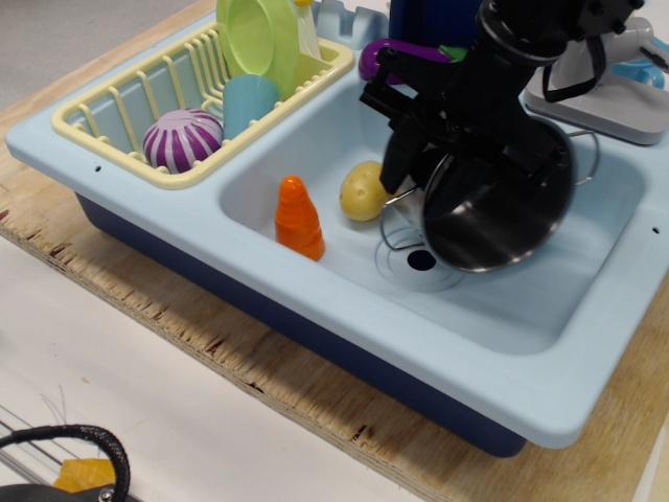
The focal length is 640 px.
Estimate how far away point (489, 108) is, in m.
0.284
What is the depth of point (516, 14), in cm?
25.0
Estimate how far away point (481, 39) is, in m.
0.263
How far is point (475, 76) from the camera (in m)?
0.276
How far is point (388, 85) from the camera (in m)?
0.316
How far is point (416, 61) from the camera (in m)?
0.303
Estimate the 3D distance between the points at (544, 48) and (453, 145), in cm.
7.1
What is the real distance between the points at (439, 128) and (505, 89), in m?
0.044
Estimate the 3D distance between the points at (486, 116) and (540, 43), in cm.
4.4
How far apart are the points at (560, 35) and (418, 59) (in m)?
0.070
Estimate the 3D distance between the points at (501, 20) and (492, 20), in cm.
0.4
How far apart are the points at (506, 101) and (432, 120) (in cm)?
4.2
